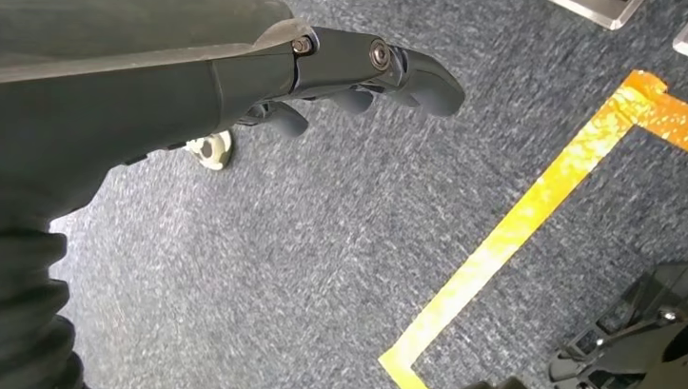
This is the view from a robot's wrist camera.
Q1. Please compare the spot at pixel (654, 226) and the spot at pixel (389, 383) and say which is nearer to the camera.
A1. The spot at pixel (654, 226).

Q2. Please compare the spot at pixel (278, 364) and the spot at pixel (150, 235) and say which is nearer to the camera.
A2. The spot at pixel (278, 364).

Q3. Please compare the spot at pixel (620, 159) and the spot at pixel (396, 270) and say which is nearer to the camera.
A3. The spot at pixel (620, 159).

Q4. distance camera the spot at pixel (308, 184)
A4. 843 millimetres.

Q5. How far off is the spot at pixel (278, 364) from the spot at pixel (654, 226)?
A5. 756 millimetres.

